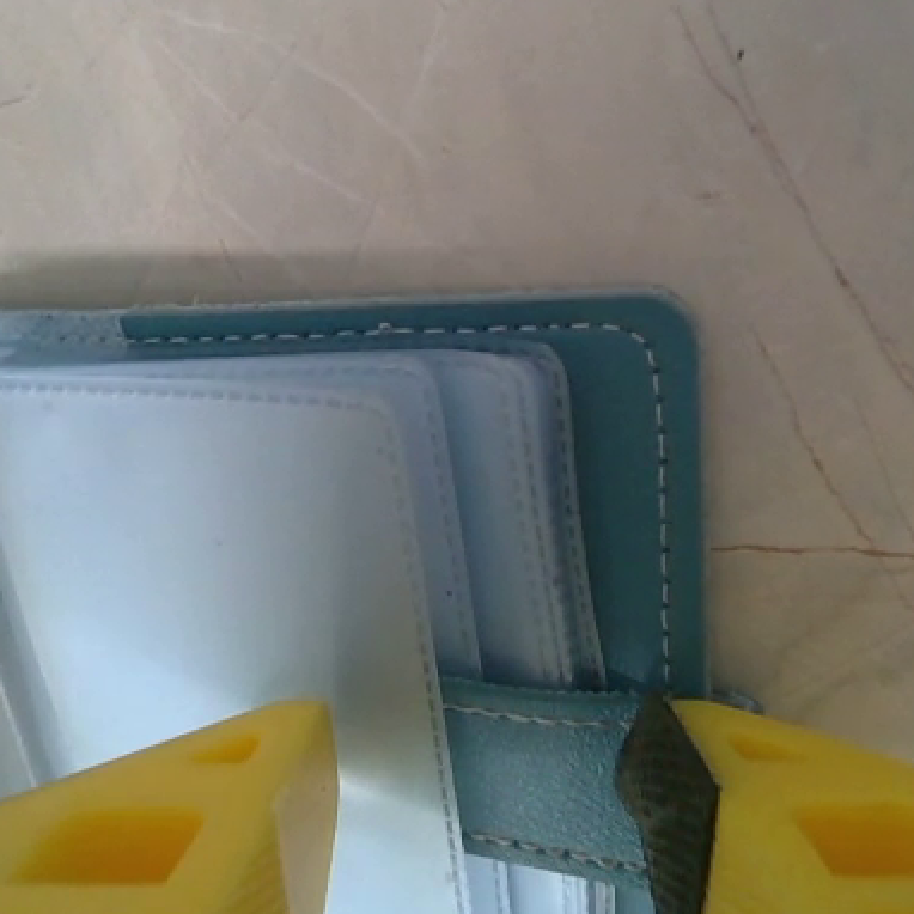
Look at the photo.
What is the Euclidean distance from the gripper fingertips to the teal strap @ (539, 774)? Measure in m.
0.007
